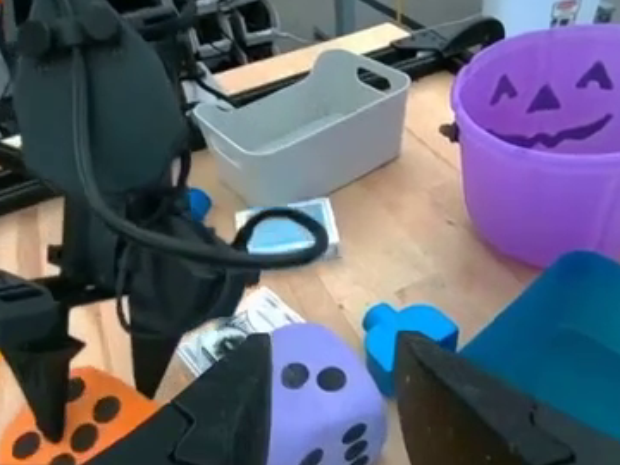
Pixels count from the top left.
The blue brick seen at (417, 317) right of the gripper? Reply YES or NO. YES
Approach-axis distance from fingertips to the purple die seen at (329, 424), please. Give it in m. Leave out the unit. 0.151
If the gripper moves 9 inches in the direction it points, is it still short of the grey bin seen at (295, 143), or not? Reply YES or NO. YES
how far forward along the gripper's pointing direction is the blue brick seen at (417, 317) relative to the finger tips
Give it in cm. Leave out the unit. 26.1
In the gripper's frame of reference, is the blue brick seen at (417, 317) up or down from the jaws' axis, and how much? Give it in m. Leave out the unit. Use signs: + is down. 0.124
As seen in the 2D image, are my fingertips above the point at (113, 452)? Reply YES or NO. YES
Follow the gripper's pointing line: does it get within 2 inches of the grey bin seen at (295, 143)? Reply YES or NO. YES
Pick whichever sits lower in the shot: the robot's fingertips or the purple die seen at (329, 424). the purple die seen at (329, 424)
